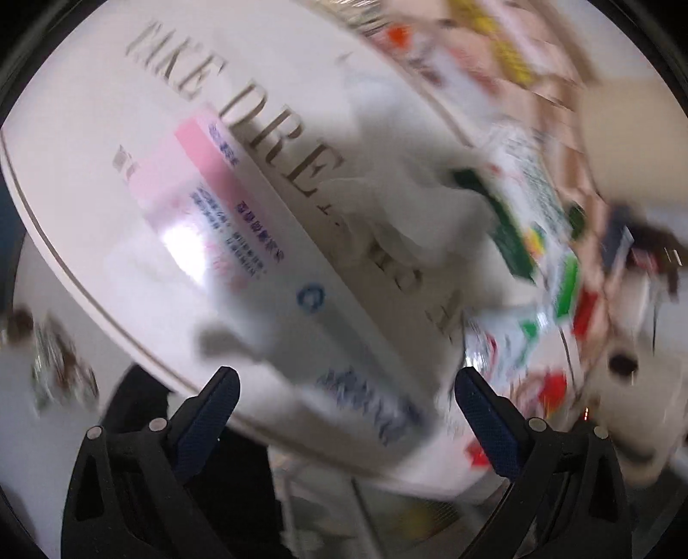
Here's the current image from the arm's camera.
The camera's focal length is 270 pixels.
Measure the surface at (493,409) to the surface at (208,416), straight line.
Answer: ~4 in
How much farther away does the surface at (323,477) sit than the surface at (346,516)?
Answer: Looks like 7 in.
Give the depth of the surface at (348,487) relative to the camera.
Answer: Approximately 36 in.
How far from the camera would you say the surface at (281,492) is?
Answer: Approximately 40 in.
What distance is the surface at (314,494) from the camera at?
Answer: About 39 in.
1.4 in: is the surface at (208,416) farther than that from the camera? Write 1 for yes and 0 for no.
Answer: 1
